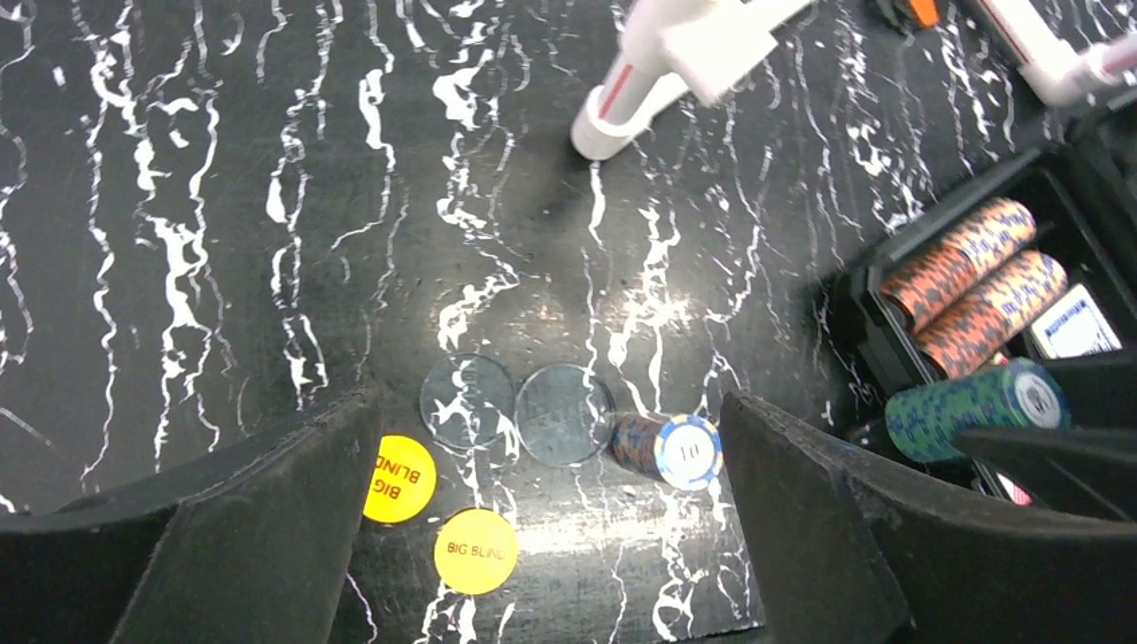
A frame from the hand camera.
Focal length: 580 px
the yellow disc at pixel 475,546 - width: 0.048m.
